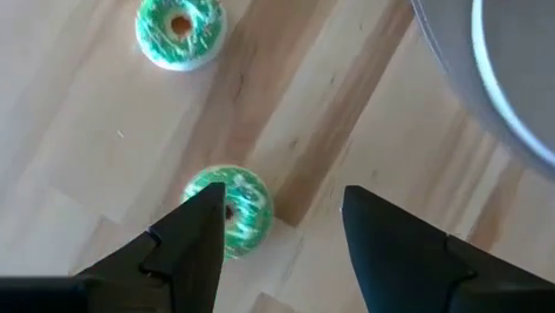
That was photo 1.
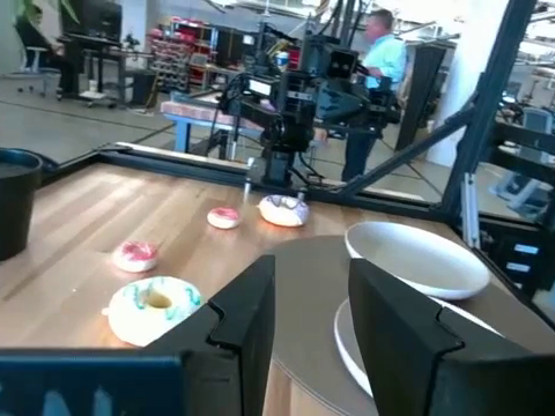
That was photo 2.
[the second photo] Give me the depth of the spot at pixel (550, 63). 3.29m
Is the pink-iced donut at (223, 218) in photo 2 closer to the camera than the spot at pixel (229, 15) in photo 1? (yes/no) No
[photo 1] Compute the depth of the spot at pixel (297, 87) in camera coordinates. 0.23m
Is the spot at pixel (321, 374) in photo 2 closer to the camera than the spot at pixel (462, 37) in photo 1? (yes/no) No
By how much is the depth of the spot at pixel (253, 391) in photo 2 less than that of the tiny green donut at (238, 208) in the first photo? 0.14m
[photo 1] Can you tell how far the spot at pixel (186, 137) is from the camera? 0.23m
